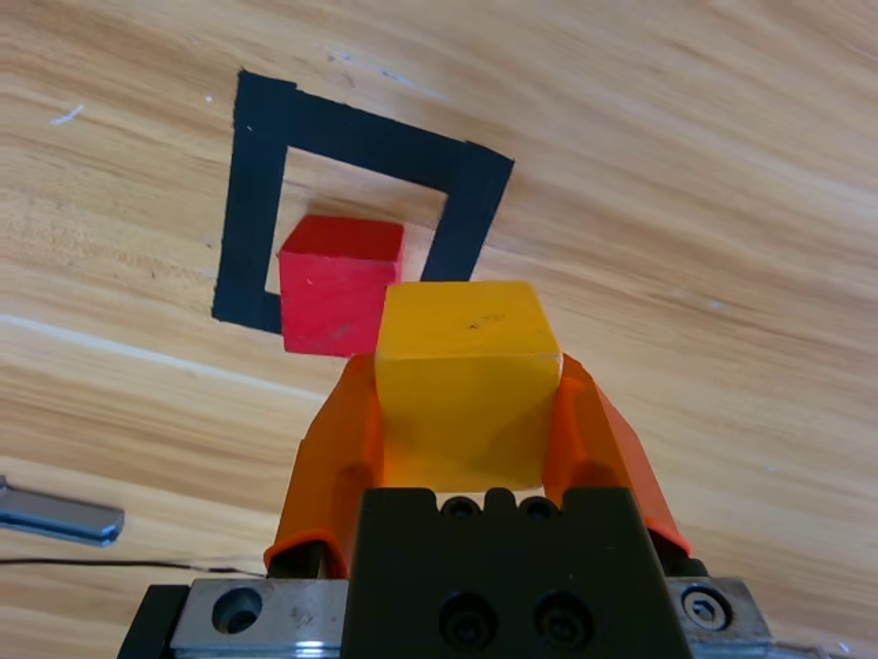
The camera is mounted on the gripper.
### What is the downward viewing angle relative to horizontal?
Approx. 60°.

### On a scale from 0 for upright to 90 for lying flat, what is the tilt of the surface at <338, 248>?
Approx. 0°.

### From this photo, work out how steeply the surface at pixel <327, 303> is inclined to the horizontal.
Approx. 2°.

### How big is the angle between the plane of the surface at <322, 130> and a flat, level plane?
Approx. 0°.

